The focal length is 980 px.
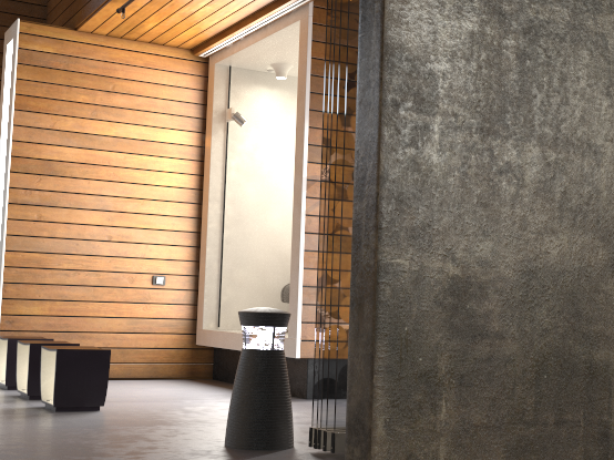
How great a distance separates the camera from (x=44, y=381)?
6.49 meters

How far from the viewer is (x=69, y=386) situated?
20.3 feet

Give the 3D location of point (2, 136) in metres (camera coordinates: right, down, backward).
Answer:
(-2.68, -0.82, -8.73)

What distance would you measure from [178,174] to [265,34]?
1.68 metres

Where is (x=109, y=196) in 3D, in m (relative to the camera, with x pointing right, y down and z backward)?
(-1.76, -0.30, -8.80)

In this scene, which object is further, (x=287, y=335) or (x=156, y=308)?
(x=156, y=308)

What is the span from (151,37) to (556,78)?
6178mm

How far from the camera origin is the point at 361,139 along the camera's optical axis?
117 inches

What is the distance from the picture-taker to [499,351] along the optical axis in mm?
3030

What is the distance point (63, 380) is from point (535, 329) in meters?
3.85

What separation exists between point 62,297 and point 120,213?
0.90 metres

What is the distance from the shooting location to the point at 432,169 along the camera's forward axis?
116 inches

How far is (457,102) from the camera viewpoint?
301 centimetres

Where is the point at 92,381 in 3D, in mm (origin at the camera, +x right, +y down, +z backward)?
(-1353, 958, -6261)

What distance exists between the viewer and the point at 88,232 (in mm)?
8682

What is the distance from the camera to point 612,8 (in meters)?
3.34

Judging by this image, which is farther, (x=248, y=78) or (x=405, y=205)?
(x=248, y=78)

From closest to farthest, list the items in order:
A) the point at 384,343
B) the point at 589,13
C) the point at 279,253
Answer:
the point at 384,343 < the point at 589,13 < the point at 279,253

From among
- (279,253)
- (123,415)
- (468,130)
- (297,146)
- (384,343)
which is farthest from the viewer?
(279,253)

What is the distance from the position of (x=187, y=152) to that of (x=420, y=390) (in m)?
6.54

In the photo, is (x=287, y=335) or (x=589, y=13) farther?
(x=287, y=335)

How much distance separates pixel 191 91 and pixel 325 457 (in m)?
5.25

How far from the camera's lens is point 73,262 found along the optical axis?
861 cm
